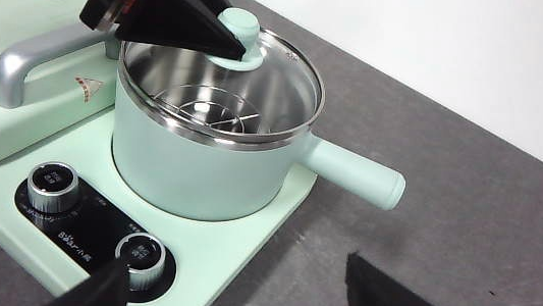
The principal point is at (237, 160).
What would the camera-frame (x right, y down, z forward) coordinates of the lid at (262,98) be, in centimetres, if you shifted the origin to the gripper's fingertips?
[2.1, -8.5, 28.1]

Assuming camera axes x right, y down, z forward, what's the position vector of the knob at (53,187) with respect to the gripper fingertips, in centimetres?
[-12.9, -1.1, 19.7]

